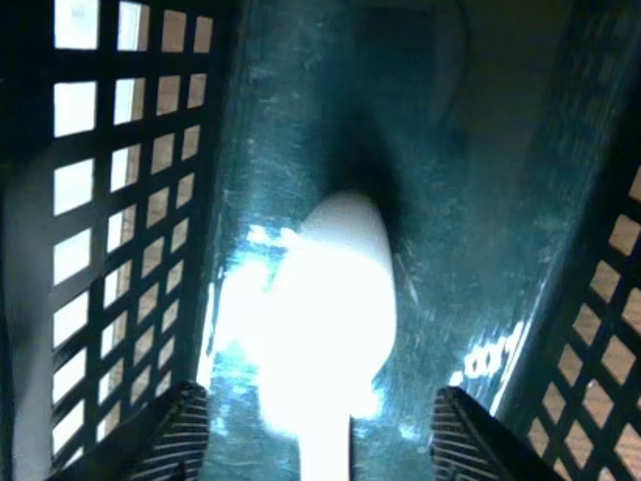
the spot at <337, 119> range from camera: 136 mm
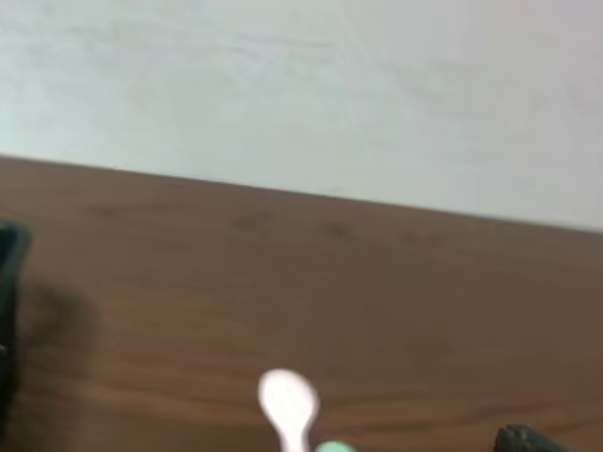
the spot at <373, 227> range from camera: 584 mm
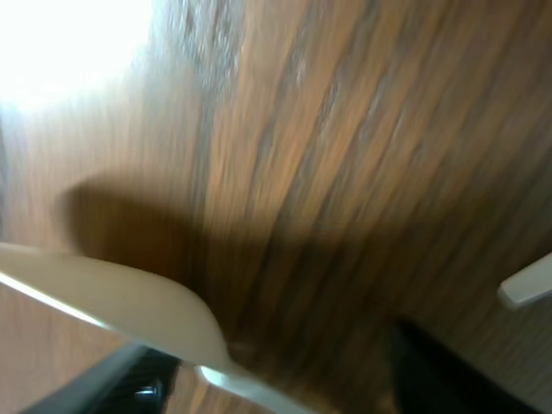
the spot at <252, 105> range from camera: 66 mm
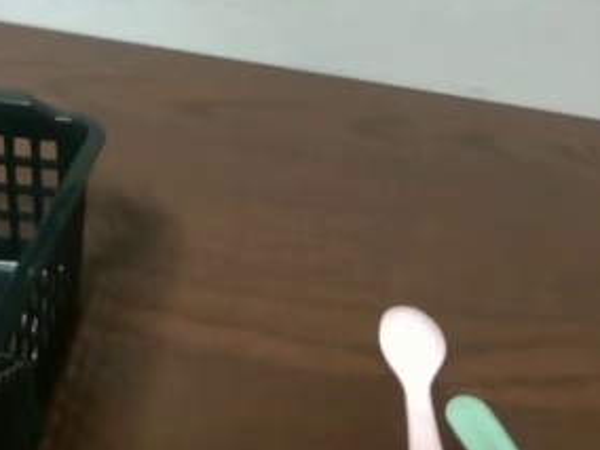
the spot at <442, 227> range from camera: 438 mm
